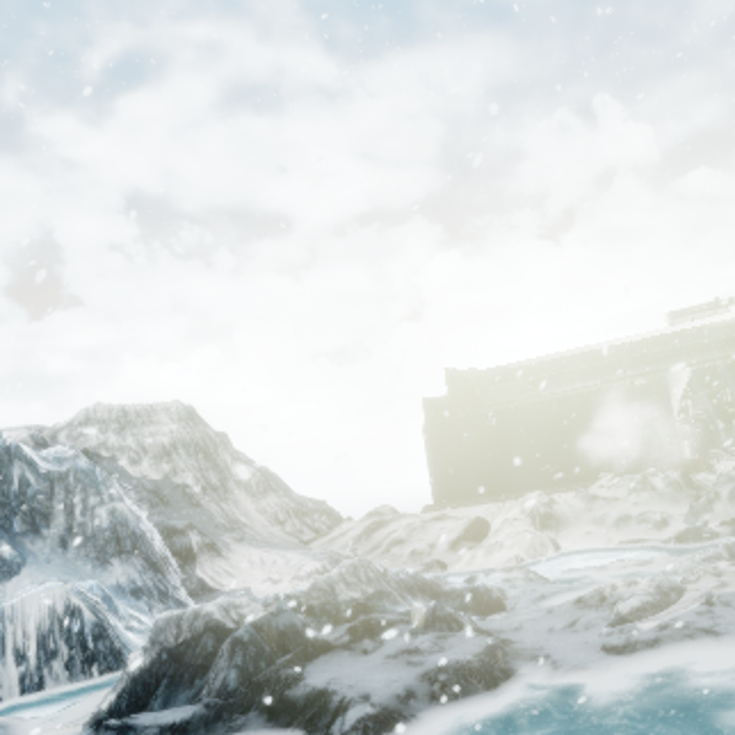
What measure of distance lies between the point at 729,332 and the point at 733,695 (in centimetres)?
1790

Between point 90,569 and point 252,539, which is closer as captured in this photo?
point 90,569

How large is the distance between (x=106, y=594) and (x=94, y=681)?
2.83m

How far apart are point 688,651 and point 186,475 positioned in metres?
17.5

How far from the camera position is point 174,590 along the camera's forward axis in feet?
54.8

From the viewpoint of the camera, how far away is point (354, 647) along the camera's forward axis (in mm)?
8446

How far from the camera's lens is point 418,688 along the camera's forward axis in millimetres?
7174

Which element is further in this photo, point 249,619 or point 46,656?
point 46,656

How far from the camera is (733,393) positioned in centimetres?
2550

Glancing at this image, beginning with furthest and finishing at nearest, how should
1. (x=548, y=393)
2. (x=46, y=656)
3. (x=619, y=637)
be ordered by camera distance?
(x=548, y=393) > (x=46, y=656) > (x=619, y=637)

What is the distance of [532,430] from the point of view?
22825 mm

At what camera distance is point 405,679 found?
24.2 ft

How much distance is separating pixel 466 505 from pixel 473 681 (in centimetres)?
1644

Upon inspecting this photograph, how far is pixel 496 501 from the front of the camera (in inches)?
893

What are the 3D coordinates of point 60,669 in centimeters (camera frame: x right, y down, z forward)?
(-424, 436, 1205)

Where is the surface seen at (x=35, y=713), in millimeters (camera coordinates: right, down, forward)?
(-4371, 4750, 11574)

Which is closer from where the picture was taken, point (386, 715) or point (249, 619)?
point (386, 715)

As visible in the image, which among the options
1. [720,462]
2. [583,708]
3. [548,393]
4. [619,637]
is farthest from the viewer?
[548,393]

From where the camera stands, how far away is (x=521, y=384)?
2417 centimetres

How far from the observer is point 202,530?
20538mm

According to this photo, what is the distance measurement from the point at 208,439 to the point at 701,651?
19.0 metres

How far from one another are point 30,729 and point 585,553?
1013cm

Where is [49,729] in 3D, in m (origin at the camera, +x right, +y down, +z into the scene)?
(-3.42, 4.07, 9.44)
